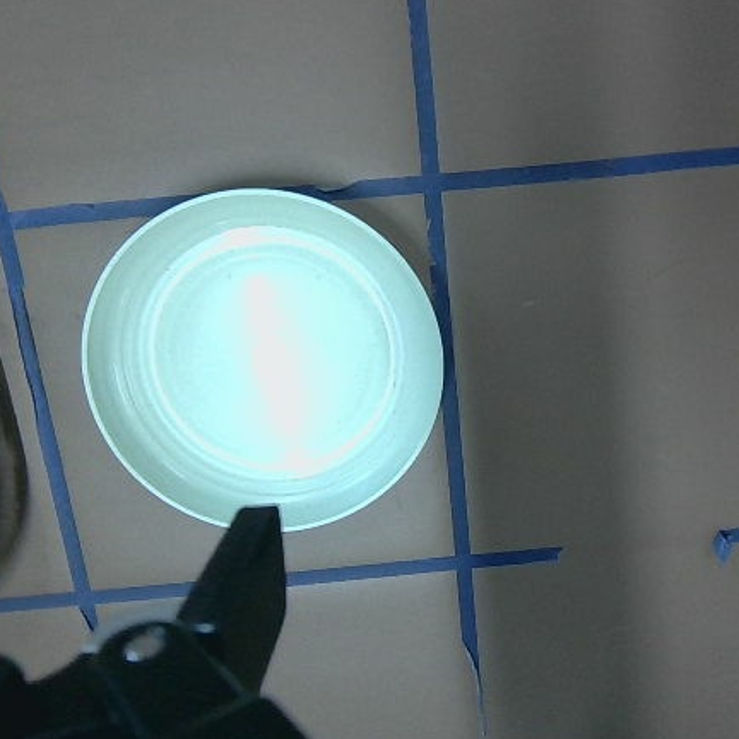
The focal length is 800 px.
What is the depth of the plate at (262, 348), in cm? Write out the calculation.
Real span: about 19.8 cm
Opposite edges: (82, 360), (442, 360)
Apparent span = 442 - 82 = 360 px
Distance = focal length * real span / apparent span = 800 * 19.8 / 360 = 44.0 cm
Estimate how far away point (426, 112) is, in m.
0.435
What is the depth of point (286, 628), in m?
0.514
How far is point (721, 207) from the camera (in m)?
0.456
